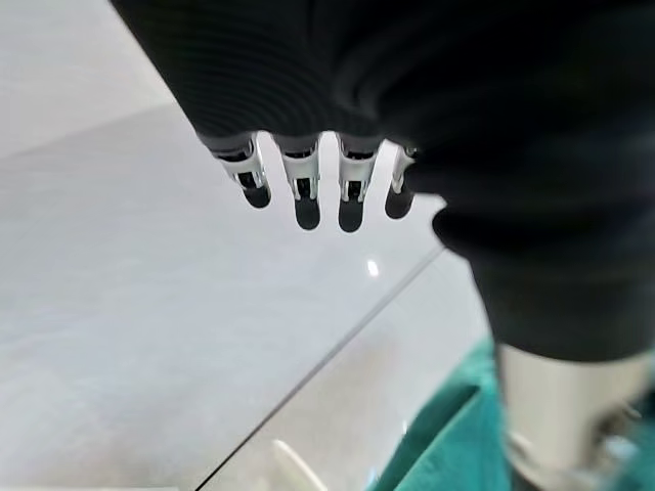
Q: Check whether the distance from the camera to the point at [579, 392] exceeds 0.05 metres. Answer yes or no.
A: Yes
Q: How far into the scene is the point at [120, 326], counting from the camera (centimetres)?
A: Around 52.7 centimetres.
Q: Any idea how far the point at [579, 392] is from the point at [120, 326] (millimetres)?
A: 614 millimetres
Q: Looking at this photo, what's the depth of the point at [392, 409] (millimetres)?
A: Around 649 millimetres.
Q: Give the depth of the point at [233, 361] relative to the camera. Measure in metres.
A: The camera is 0.575 metres from the point at [233, 361].
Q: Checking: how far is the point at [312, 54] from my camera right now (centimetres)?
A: Looks like 6.1 centimetres.
